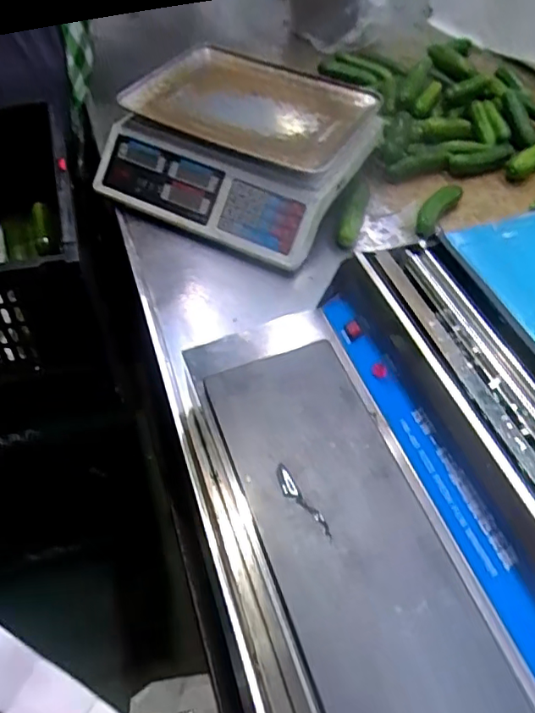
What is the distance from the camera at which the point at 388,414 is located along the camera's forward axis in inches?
20.31

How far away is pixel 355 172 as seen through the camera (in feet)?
2.95

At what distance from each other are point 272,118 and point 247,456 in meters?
0.81

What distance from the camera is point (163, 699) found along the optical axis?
3.915 ft

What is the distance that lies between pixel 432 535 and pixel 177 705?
1011 millimetres

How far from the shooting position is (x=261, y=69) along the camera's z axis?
91.2 centimetres

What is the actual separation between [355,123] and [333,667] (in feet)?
2.44

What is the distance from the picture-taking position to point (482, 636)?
0.38m

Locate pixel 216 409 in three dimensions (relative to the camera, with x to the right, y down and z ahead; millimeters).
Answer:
(-45, 46, 497)

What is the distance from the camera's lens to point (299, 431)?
481 millimetres

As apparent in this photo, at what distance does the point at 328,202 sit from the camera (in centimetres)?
82.6

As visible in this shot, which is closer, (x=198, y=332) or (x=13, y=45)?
(x=198, y=332)

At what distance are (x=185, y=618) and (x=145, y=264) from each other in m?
0.82

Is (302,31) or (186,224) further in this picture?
(302,31)

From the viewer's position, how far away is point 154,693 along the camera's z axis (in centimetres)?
120.1

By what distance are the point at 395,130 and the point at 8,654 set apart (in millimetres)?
947

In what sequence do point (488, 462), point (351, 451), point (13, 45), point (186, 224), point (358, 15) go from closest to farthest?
point (488, 462), point (351, 451), point (186, 224), point (13, 45), point (358, 15)

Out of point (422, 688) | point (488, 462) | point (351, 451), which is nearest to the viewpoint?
point (422, 688)

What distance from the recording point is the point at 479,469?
1.412 feet

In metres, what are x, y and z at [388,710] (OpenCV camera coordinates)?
(0.077, 0.226, 0.365)

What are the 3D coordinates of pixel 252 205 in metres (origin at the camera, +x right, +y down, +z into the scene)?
(-0.021, -0.212, 0.800)

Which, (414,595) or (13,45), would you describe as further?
(13,45)

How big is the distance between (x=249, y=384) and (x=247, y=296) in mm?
279
